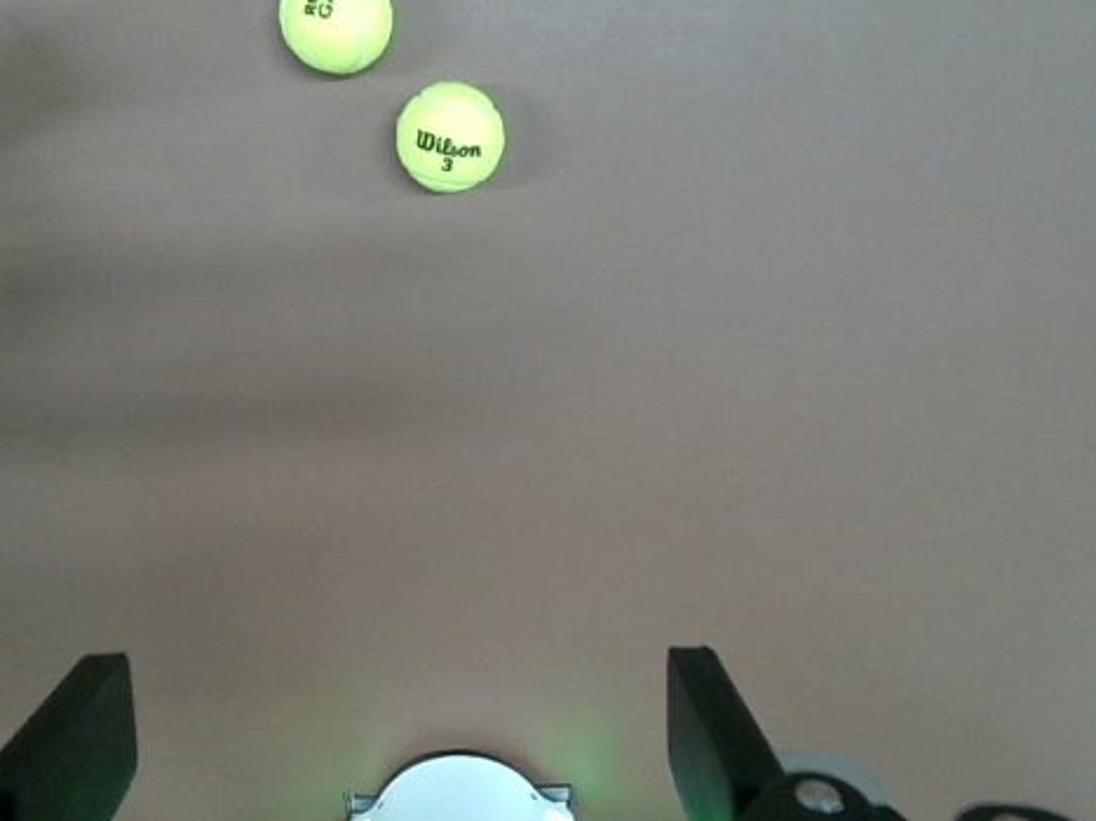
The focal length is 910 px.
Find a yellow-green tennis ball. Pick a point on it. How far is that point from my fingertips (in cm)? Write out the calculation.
Where the fingertips would meet: pixel (401, 665), depth: about 16.4 cm
Yellow-green tennis ball: pixel (332, 8), depth: about 52.3 cm
Ahead = object depth - fingertip depth = 52.3 - 16.4 = 35.9 cm
Right of the fingertips: about -6.4 cm
Down from the fingertips: about -24.8 cm
Total distance = sqrt(ahead^2 + right^2 + down^2) = sqrt(35.9^2 + (-6.4)^2 + (-24.8)^2) = 44.1 cm
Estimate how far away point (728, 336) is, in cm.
64.4
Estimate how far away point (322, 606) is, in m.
0.700
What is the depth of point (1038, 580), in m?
0.695
